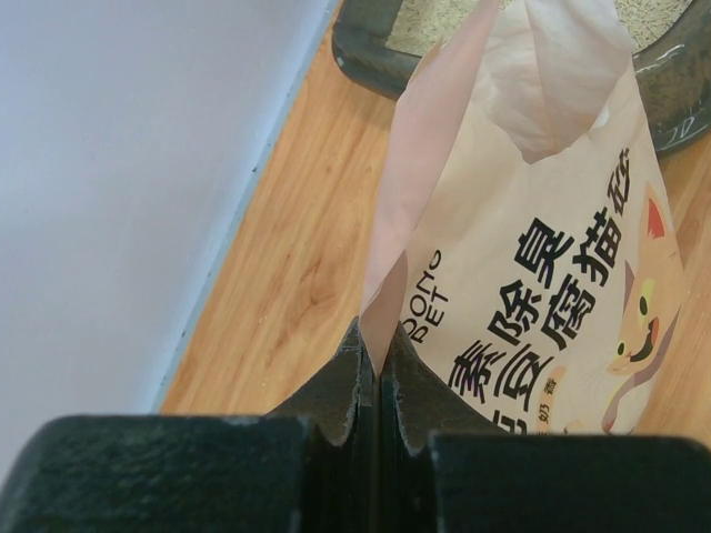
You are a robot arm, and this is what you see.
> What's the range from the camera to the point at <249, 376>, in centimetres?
About 52.8 cm.
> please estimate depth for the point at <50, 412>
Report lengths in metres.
0.542 m from the camera.
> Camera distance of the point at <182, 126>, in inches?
I'd estimate 21.1 in.
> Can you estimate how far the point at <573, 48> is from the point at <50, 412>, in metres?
Somewhere around 0.607 m.
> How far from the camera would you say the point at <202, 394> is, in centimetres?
Its depth is about 56.4 cm.
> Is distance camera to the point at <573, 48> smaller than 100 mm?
No.
